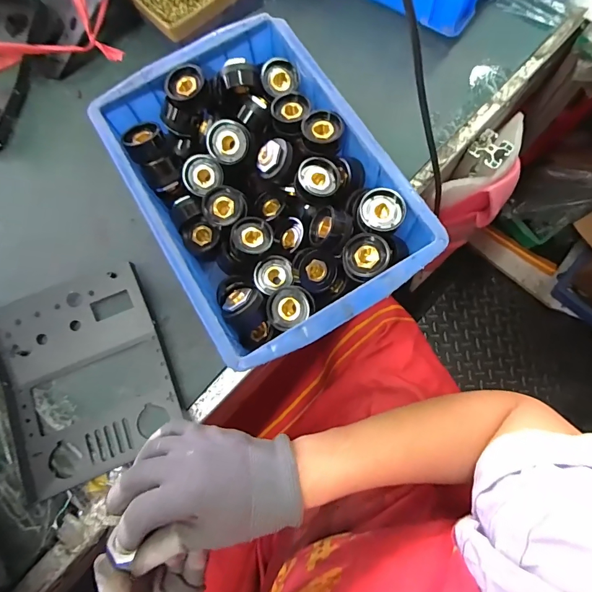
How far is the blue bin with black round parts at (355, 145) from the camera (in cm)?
37.7
